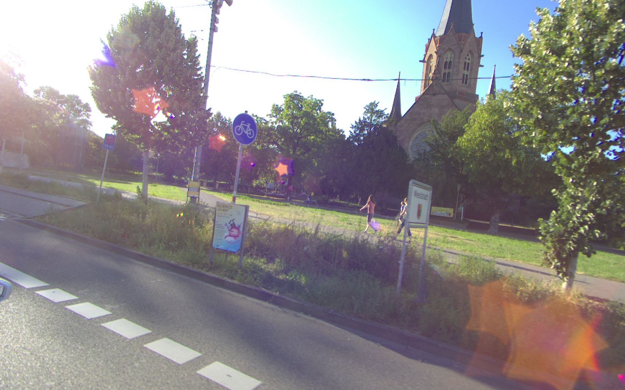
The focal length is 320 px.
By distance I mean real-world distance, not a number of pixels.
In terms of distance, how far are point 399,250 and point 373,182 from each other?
34555 millimetres

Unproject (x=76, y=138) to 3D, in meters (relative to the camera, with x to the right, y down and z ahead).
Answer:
(-45.20, -11.92, 61.21)

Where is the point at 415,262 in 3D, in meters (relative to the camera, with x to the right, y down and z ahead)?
(2.14, 1.18, 6.75)

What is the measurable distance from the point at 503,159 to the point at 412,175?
12.6 m

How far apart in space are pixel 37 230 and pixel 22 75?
180 feet

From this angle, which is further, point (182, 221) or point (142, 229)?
point (182, 221)

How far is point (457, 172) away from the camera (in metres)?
40.9

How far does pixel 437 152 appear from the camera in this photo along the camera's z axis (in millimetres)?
40322

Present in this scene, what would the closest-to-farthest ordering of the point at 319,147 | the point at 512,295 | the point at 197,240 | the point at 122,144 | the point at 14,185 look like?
the point at 512,295
the point at 197,240
the point at 14,185
the point at 319,147
the point at 122,144

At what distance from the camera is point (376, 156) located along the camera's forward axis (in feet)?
137

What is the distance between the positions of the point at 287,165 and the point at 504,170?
27769 millimetres

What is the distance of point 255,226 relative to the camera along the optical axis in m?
9.26

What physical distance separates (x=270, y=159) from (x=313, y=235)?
42709mm

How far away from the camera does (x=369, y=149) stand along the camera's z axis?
44118mm

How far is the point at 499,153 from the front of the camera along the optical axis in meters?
30.8

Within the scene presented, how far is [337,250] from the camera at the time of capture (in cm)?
735

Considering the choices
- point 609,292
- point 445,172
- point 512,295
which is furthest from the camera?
point 445,172

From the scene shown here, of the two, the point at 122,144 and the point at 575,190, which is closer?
the point at 575,190

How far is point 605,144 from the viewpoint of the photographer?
6.02m

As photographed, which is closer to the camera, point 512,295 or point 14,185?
point 512,295

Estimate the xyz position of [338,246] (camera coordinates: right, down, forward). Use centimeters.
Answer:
(56, 94, 737)

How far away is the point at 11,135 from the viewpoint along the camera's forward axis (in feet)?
63.5

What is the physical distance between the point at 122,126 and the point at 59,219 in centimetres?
458
